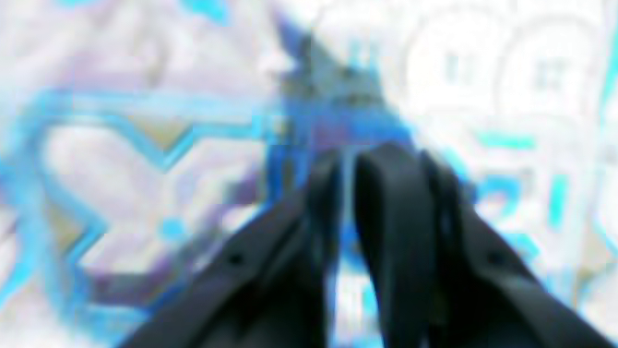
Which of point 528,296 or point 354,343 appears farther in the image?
point 354,343

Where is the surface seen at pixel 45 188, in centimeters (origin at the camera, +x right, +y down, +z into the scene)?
(-8.5, 0.6, 17.8)

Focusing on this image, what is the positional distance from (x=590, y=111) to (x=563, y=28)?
27mm

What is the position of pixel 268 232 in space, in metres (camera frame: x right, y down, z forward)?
(-0.007, 0.011, 0.097)

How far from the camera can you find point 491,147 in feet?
0.510

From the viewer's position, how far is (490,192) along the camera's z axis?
160mm

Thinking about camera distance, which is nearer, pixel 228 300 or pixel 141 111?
pixel 228 300

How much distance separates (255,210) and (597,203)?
116 mm

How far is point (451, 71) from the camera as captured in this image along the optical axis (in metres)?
0.150

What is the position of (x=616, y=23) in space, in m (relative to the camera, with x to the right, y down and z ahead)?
(0.090, -0.044, 0.140)

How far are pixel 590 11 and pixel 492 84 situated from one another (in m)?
0.034

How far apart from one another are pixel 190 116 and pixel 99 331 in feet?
0.304

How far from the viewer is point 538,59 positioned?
0.478ft

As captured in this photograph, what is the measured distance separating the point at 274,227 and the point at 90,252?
111 mm

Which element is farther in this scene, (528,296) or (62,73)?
(62,73)

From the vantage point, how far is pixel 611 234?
0.528 ft

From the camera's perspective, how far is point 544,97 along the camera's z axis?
14.9cm

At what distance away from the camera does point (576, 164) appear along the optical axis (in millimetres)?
155

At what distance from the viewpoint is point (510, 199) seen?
16.1 centimetres

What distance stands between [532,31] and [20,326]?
20.6 cm

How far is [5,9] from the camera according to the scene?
0.161m
